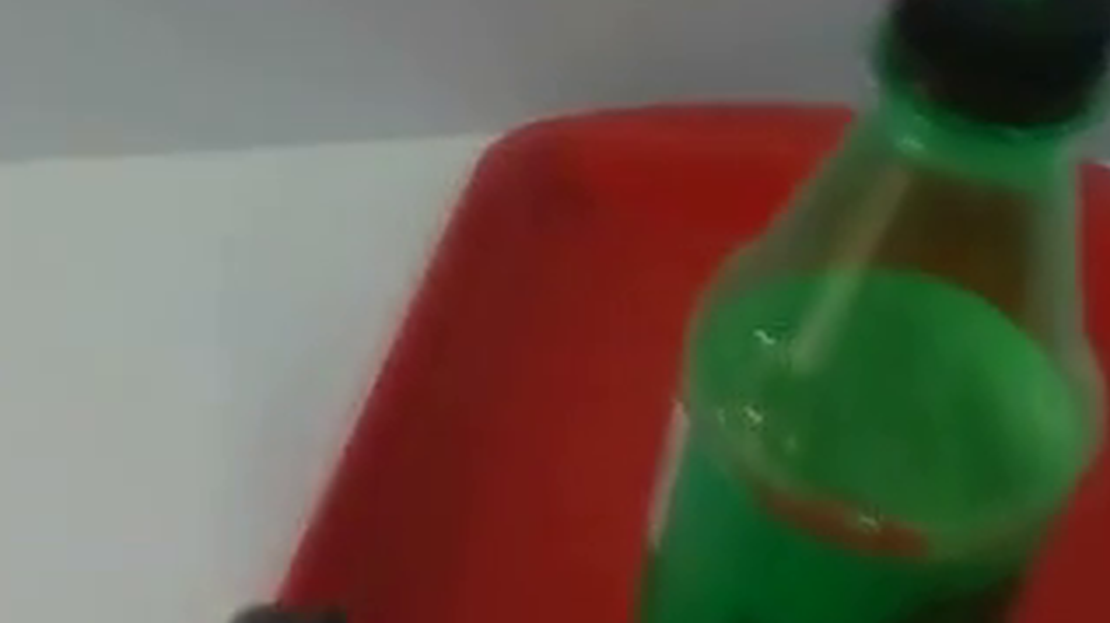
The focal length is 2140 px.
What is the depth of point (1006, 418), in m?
0.31
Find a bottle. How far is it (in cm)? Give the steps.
Position in the image: (887, 411)
Endpoints: (682, 400), (1072, 482)
Span in pixels = sqrt((1072 - 682)^2 + (482 - 400)^2) = 399 px
Real span: about 5.8 cm
Depth = focal length * real span / span in pixels = 2140 * 5.8 / 399 = 31.1 cm
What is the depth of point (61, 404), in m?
0.53
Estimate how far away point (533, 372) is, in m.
0.54
